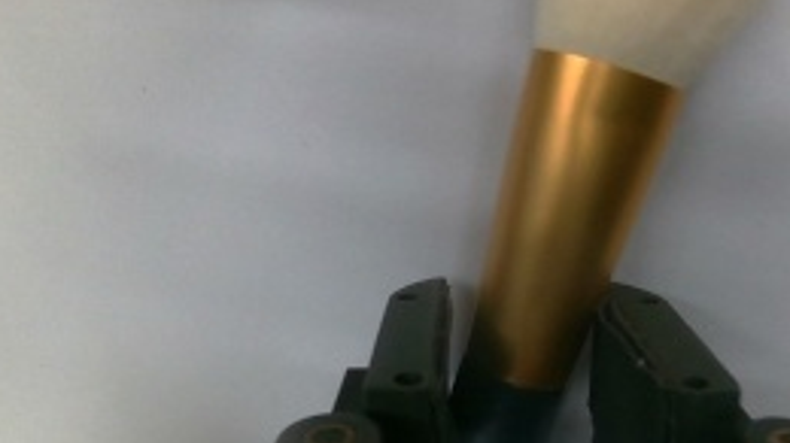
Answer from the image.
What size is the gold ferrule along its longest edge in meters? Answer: 0.041
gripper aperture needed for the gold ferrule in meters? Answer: 0.016
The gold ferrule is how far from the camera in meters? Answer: 0.074
